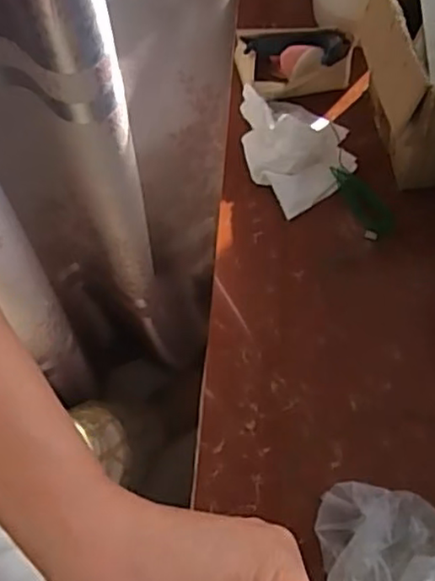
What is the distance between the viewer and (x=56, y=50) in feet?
1.56

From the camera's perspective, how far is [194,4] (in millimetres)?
680

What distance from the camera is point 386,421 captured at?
20.75 inches

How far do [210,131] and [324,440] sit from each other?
1.317ft

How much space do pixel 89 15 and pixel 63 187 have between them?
0.27 m

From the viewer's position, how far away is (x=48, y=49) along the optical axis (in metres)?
0.48

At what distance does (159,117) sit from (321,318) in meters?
0.32

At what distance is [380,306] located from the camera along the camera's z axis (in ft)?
1.82

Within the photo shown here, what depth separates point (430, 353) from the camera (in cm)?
54.2

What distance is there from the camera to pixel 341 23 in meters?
0.62

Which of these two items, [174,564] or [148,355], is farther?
[148,355]

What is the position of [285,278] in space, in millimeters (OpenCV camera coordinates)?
(61, -12, 577)

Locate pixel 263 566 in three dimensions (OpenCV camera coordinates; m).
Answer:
(0.017, 0.101, 0.249)

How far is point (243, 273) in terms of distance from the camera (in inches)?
23.18

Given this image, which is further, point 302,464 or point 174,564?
point 302,464

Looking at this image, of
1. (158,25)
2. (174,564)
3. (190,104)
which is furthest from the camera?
(190,104)

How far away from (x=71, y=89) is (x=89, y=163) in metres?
0.10

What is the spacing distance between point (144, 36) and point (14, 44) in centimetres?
16.4

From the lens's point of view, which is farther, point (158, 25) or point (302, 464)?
point (158, 25)

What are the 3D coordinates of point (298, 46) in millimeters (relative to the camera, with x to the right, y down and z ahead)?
(80, -243, 619)

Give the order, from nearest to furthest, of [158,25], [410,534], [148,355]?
[410,534] < [158,25] < [148,355]

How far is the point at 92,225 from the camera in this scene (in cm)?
73.5

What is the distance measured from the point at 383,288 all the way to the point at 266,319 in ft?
0.35
